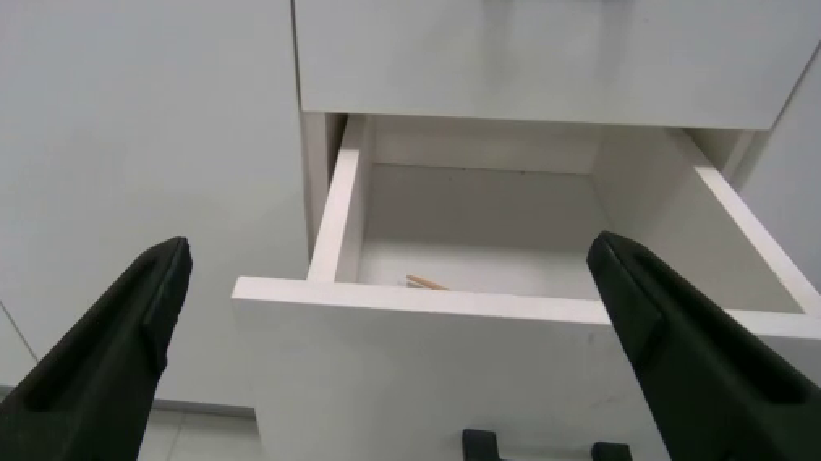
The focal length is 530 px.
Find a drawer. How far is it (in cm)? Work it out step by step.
Pixel: (684, 57)
Endpoints: (298, 58), (808, 58)
Apparent size = 808 − 298 = 510 px
Real size ≈ 37.7 cm
Depth = focal length × real size / apparent size = 530 × 37.7 / 510 = 39.2 cm
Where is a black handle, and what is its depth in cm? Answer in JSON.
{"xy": [611, 455], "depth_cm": 33.3}
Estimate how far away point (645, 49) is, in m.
0.389
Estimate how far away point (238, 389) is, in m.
0.697
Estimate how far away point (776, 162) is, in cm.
43.7
